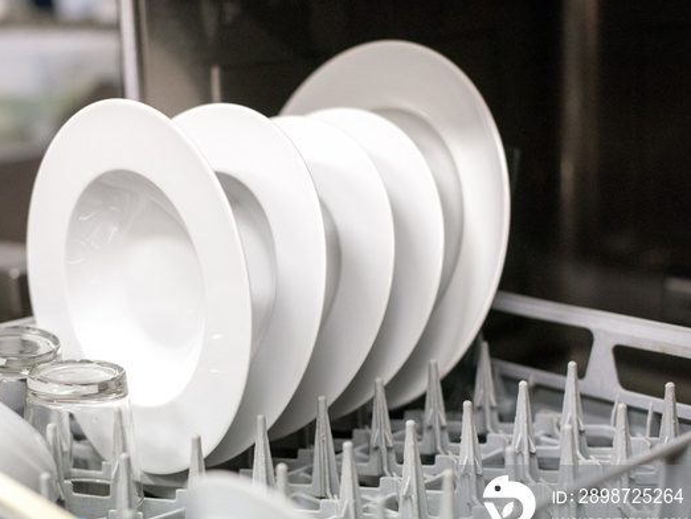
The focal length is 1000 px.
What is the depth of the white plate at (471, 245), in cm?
91.7
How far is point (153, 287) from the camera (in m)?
0.83
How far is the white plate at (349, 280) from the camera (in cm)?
84.7
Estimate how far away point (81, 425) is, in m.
0.72
